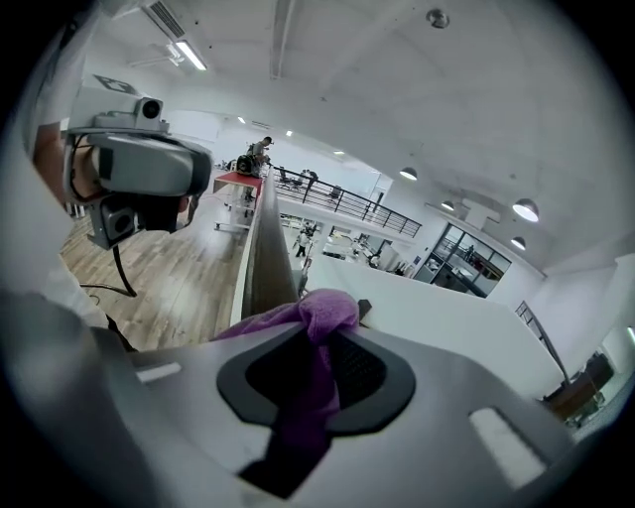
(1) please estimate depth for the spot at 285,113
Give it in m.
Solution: 3.113
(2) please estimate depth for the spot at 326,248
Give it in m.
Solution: 6.390
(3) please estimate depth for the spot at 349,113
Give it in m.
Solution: 3.183
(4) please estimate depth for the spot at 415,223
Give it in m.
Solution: 6.649
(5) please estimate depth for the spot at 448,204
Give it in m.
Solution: 4.410
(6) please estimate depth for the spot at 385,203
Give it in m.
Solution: 5.868
